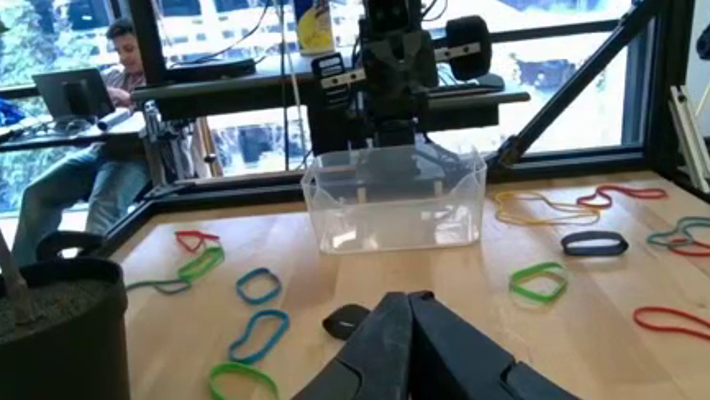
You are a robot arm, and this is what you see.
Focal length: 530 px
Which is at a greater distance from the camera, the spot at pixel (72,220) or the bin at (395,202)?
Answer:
The spot at pixel (72,220)
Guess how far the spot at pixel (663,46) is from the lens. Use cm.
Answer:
Approximately 66.7 centimetres
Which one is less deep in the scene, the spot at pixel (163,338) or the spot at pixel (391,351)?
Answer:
The spot at pixel (391,351)
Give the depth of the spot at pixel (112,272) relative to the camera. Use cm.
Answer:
Approximately 36.8 centimetres
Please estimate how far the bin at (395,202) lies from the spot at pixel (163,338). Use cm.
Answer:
Approximately 25.7 centimetres
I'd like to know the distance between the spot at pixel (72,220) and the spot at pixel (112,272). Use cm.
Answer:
Approximately 275.1 centimetres
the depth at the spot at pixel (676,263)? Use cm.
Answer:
Approximately 47.5 centimetres
